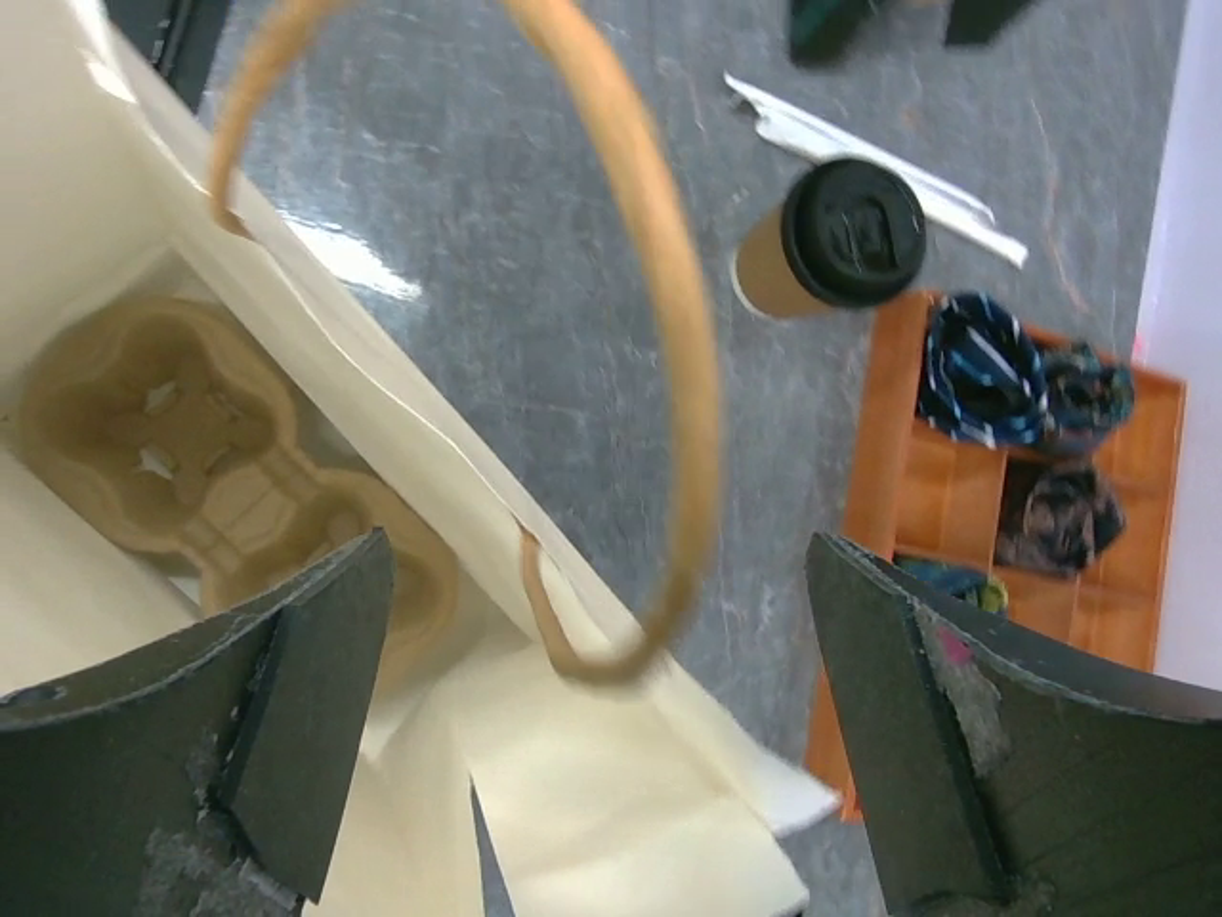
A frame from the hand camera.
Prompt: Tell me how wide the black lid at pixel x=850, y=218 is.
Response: roughly 83 millimetres

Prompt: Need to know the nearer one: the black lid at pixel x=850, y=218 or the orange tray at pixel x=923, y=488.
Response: the black lid

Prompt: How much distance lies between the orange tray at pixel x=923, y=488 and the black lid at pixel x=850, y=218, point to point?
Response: roughly 226 millimetres

